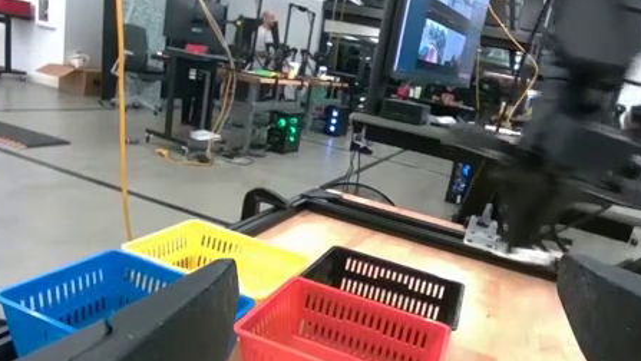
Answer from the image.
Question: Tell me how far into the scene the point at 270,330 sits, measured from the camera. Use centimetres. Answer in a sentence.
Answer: Measured from the camera, the point at 270,330 is 39 cm away.

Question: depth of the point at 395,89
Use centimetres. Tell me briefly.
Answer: The depth of the point at 395,89 is 127 cm.

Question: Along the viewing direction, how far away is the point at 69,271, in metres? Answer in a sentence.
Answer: In this image, the depth of the point at 69,271 is roughly 0.39 m.

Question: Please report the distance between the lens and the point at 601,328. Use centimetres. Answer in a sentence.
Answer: The distance between the lens and the point at 601,328 is 8 cm.

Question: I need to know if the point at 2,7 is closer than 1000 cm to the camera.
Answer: yes

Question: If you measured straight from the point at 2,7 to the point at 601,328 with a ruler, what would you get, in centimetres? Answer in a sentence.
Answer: The actual distance between the point at 2,7 and the point at 601,328 is close to 624 cm.

